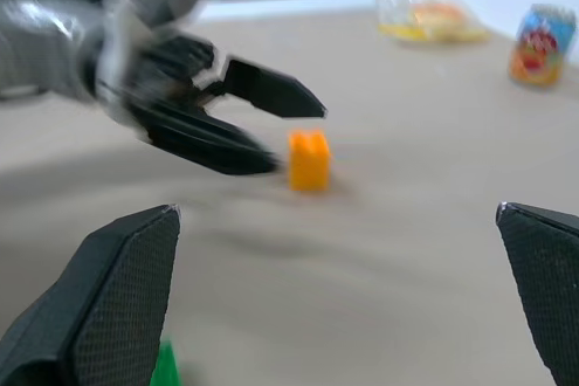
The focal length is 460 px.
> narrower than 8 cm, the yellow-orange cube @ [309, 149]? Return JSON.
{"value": true}
